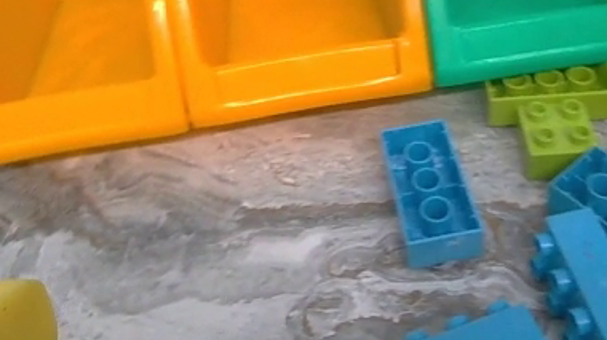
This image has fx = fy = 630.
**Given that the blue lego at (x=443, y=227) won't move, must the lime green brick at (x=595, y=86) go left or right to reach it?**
left

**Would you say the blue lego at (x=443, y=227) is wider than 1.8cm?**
Yep

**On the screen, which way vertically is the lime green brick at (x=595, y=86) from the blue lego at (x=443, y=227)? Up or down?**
up

